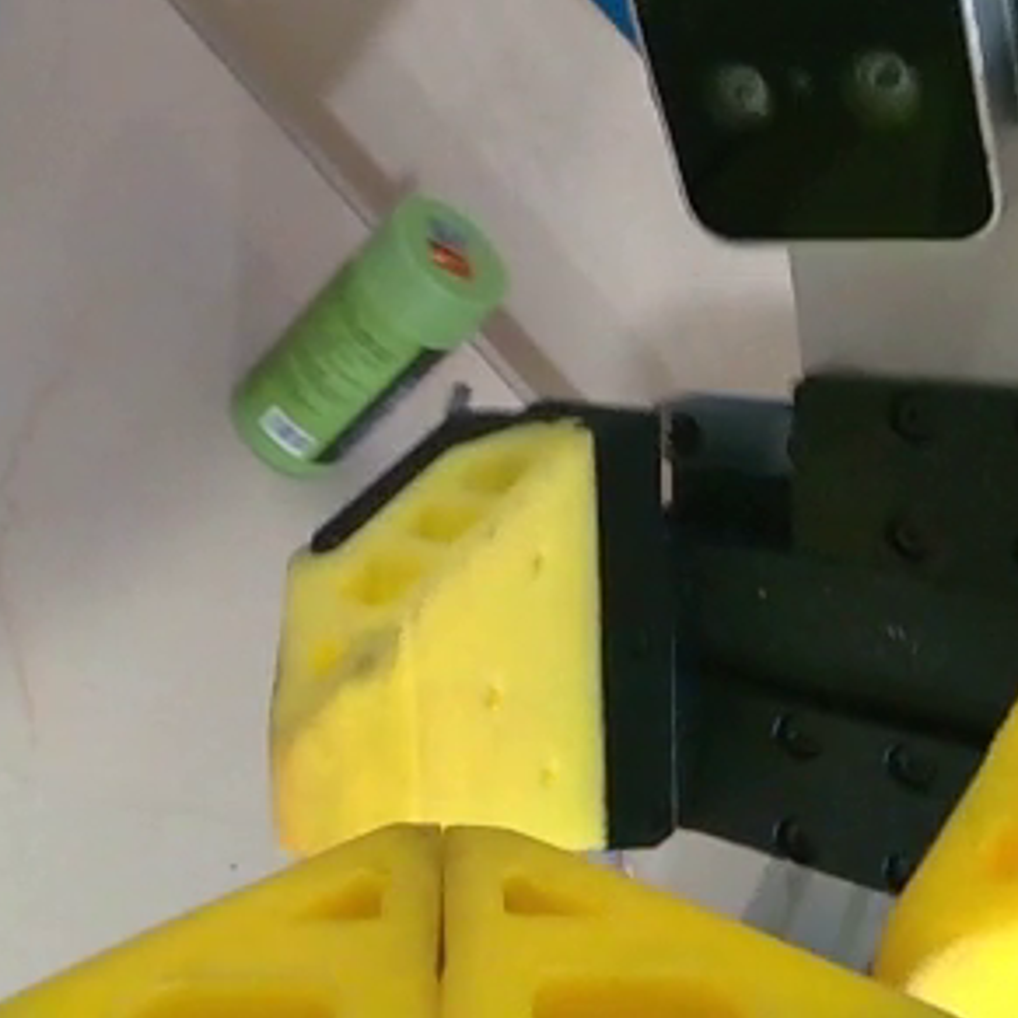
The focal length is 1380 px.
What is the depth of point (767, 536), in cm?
19.0
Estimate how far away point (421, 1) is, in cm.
71.0
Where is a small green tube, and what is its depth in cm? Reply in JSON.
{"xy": [414, 292], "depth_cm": 45.9}
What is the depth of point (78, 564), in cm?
43.2
